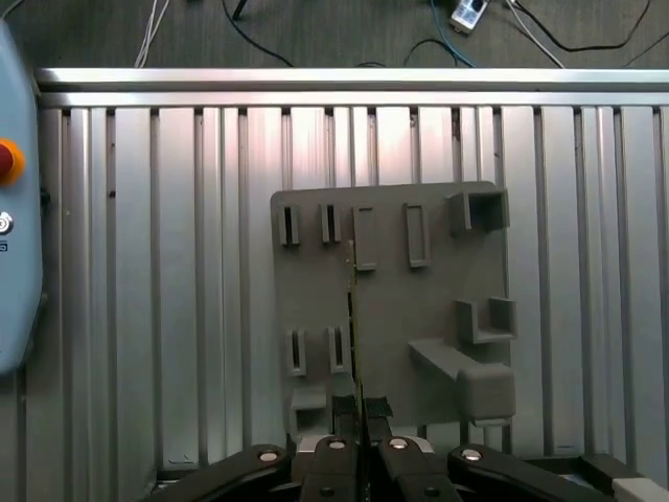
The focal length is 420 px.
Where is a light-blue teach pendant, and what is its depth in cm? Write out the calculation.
Pixel: (16, 209)
Opposite edges: (21, 58), (21, 365)
Apparent size = 365 - 58 = 307 px
True size ≈ 24.9 cm
Depth = focal length × true size / apparent size = 420 × 24.9 / 307 = 34.1 cm
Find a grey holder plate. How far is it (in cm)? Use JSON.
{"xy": [439, 272], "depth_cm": 37.4}
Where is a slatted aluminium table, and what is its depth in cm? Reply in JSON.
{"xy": [158, 263], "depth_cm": 37.4}
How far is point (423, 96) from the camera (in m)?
0.39
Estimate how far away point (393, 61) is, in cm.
123.2
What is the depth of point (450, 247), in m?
0.38
